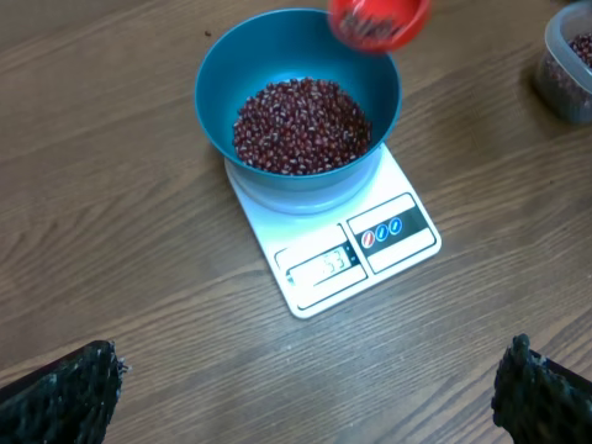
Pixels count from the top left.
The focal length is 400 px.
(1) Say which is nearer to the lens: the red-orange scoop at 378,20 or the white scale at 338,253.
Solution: red-orange scoop
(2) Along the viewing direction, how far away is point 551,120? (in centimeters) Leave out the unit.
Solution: 42
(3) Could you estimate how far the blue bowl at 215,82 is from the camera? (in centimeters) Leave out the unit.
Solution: 35
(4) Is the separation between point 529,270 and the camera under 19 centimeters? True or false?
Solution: false
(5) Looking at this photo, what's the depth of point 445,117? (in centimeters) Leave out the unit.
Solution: 43
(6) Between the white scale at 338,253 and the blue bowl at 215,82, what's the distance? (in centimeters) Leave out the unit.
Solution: 18
